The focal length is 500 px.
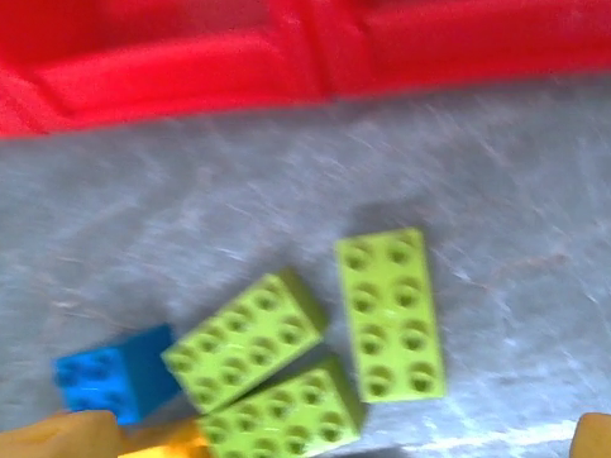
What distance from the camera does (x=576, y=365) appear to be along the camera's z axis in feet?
0.581

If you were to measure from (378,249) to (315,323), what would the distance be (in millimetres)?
40

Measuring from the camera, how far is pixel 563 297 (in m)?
0.177

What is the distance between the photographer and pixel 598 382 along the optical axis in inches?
6.88

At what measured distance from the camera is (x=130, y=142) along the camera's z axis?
23.3 cm

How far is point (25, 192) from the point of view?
0.835 feet

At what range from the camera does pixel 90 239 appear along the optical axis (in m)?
0.244

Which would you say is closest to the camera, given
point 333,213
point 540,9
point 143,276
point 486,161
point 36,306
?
point 540,9

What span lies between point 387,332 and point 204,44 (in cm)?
11.8

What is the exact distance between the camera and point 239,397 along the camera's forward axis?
0.681ft

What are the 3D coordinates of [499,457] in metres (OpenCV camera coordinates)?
(0.078, 0.092, 0.189)

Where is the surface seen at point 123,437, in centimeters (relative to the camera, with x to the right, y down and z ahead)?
(-8.6, 9.8, 23.5)

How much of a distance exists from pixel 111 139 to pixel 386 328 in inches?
5.99

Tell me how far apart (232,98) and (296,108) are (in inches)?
1.40

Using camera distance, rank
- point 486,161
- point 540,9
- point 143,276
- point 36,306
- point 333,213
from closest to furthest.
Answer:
1. point 540,9
2. point 486,161
3. point 333,213
4. point 143,276
5. point 36,306

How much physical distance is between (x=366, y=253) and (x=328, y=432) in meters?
0.073

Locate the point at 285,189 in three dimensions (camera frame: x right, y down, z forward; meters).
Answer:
(-0.008, -0.017, 0.210)

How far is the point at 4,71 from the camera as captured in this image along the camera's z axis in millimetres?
186

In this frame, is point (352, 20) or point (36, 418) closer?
point (352, 20)

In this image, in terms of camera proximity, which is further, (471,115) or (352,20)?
(471,115)

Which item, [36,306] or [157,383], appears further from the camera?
[36,306]

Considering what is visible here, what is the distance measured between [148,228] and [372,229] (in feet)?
0.343

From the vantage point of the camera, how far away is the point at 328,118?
0.662 feet
